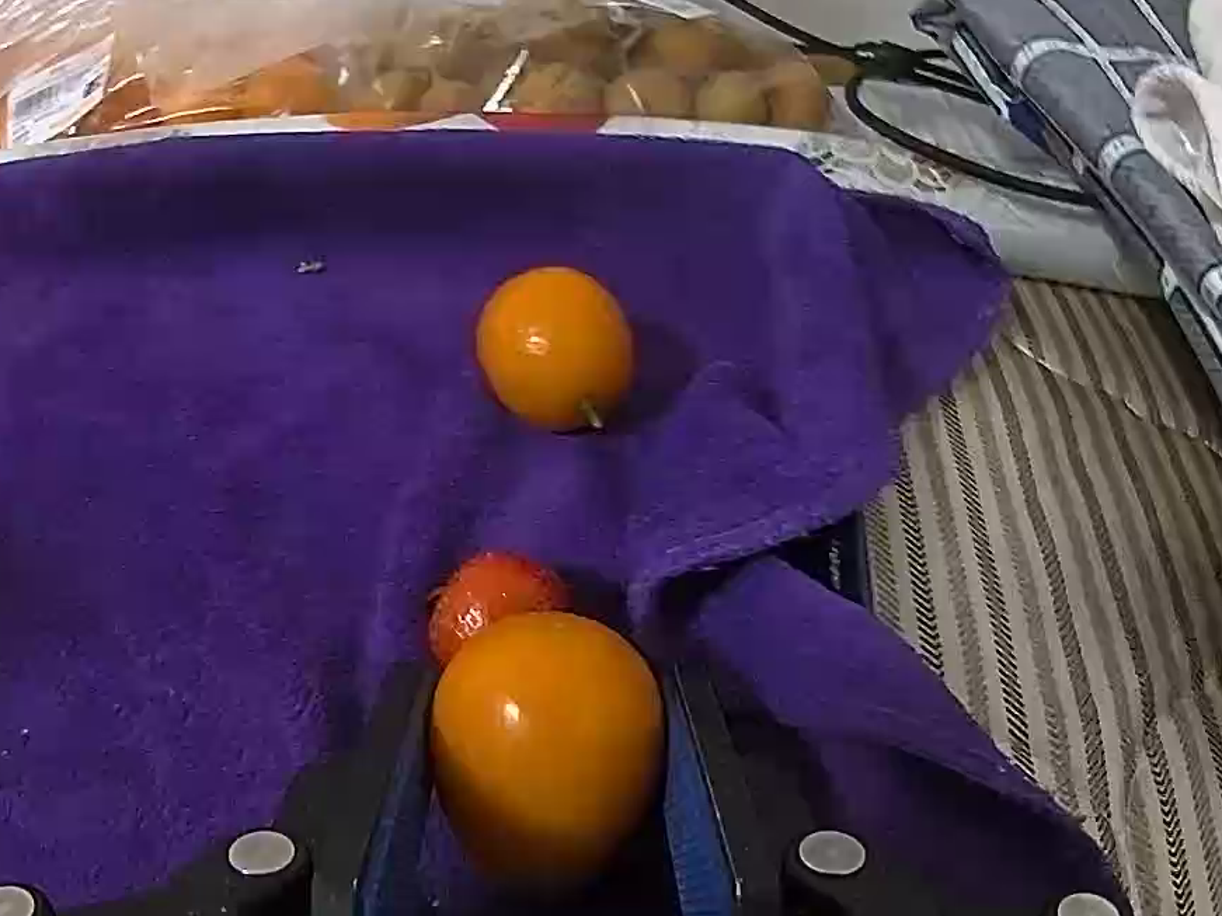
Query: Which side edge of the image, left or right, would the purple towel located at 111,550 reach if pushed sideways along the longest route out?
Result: Right
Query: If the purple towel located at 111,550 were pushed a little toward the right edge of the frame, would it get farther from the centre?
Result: No
